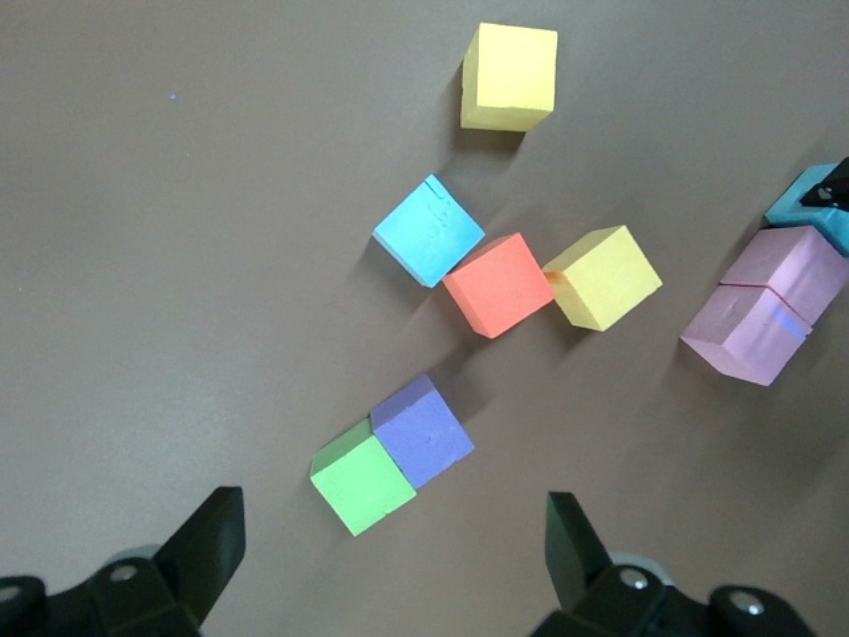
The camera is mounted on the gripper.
<question>Which edge of the yellow cube located at 511,60, right or left as the camera sees it, should a person grab to hold it at the end farthest from the gripper?
[1] left [2] right</question>
<answer>2</answer>
<question>Suppose you tipped the photo onto its side so its top edge faced right. Which of the yellow cube located at 511,60 or the purple block located at 417,427 would sit nearer the left edge?
[1] the purple block [2] the yellow cube</question>
<answer>1</answer>
<question>Does nudging the green cube located at 354,474 on its right side, as the camera sees it, move it farther or closer, relative to the yellow cube located at 511,60?
[1] closer [2] farther</question>
<answer>2</answer>
<question>Suppose you tipped the photo onto its side so its top edge faced right. Which of the yellow cube located at 511,60 or the pink block located at 791,262 would sit nearer the right edge?
[1] the pink block [2] the yellow cube</question>
<answer>2</answer>
<question>Suppose I rotate this shot 90° clockwise to make it portrait. Will the pink block located at 791,262 sit lower or higher in the frame than the green cube located at 354,474?
[1] higher [2] lower</question>
<answer>2</answer>
<question>To give the purple block located at 417,427 more sideways clearance from the pink block located at 791,262, which way should the purple block located at 417,427 be slid in the image, left or right?
[1] left [2] right</question>
<answer>1</answer>
